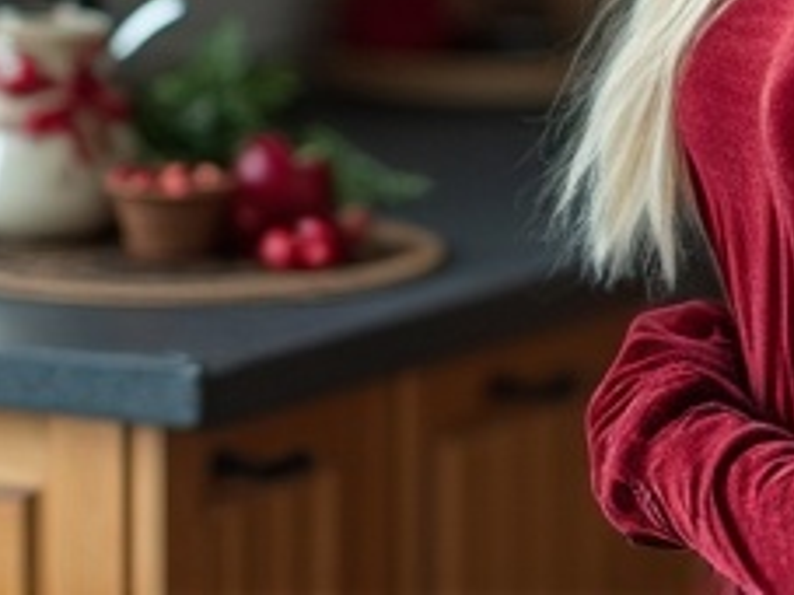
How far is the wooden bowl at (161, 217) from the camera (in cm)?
488.5
